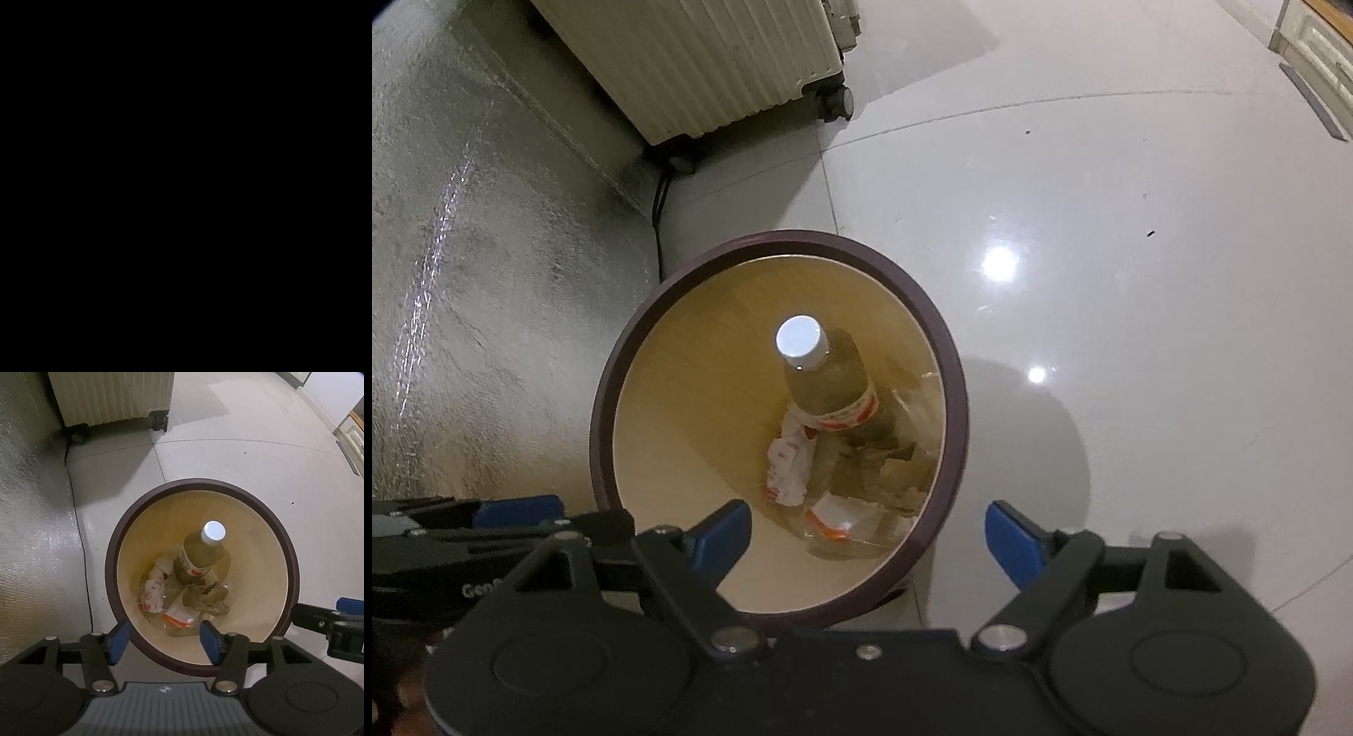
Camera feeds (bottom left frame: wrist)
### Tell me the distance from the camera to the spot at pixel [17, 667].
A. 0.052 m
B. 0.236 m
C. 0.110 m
A.

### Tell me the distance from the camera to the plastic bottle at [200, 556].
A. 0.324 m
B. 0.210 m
A.

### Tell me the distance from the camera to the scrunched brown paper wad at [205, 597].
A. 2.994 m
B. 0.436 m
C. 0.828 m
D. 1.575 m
B.

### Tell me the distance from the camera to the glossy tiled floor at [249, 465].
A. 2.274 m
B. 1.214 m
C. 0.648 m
C.

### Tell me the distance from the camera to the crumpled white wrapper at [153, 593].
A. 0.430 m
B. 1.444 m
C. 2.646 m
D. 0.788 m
A.

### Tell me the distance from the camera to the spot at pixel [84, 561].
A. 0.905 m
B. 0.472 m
B.

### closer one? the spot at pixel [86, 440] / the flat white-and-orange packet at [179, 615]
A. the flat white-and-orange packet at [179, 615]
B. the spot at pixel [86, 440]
A.

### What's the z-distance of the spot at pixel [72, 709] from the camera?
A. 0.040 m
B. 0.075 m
A.

